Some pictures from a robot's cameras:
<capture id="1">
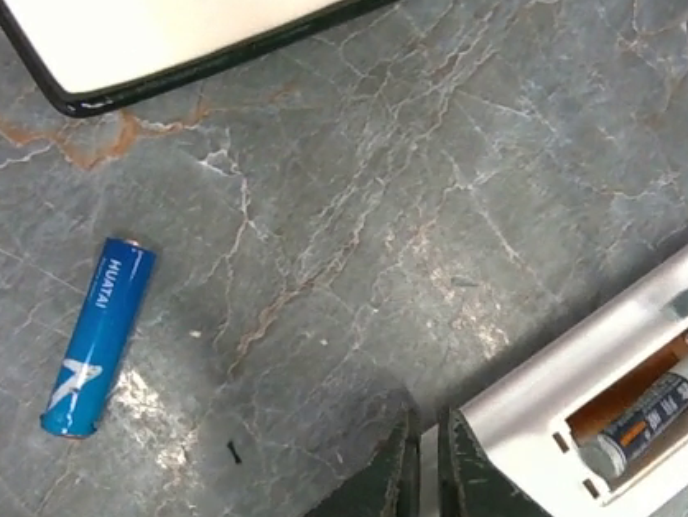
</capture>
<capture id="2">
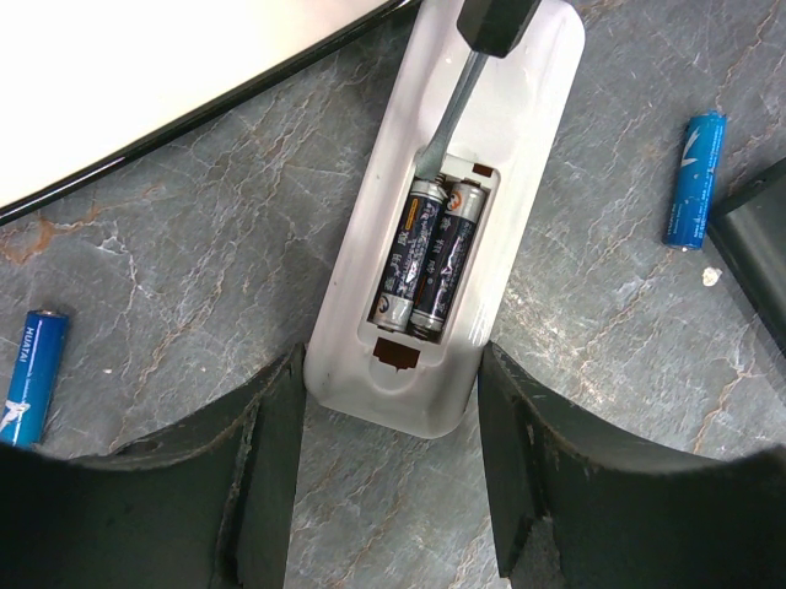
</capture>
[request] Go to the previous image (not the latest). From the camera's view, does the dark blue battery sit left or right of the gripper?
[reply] left
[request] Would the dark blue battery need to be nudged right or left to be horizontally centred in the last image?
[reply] left
